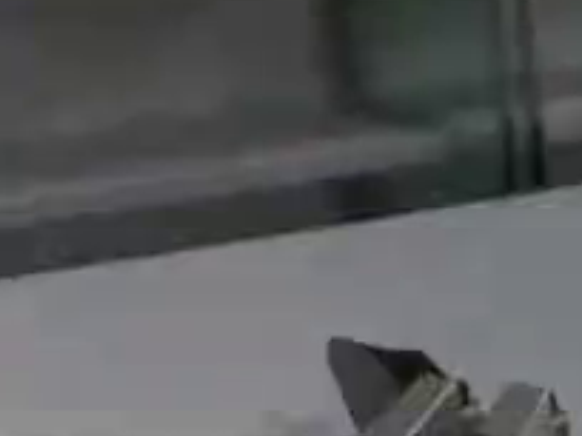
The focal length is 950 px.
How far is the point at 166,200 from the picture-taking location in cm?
121.6

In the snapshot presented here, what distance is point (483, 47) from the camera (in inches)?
52.95

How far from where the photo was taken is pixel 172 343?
52.6cm

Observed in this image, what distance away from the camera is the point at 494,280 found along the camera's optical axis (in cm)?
61.4

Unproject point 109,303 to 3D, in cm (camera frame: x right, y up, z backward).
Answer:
(-11.4, -5.4, -58.8)

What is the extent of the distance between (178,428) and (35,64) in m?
1.16

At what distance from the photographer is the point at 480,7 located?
1334mm

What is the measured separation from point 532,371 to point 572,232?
0.820 feet

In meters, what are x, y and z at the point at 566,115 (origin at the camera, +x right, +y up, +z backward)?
(0.405, 0.161, -1.542)

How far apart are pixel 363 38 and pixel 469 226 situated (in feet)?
2.98

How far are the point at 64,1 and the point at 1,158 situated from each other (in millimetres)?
300

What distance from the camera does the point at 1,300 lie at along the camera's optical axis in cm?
59.9

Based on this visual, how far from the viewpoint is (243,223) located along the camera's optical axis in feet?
5.46

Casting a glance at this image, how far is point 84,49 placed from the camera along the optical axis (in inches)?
59.49

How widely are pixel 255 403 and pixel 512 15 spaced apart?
0.96 m

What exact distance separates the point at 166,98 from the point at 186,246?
256 millimetres

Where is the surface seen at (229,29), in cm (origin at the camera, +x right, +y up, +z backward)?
(-10.7, 32.3, -161.3)

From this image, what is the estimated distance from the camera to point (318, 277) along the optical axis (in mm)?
628
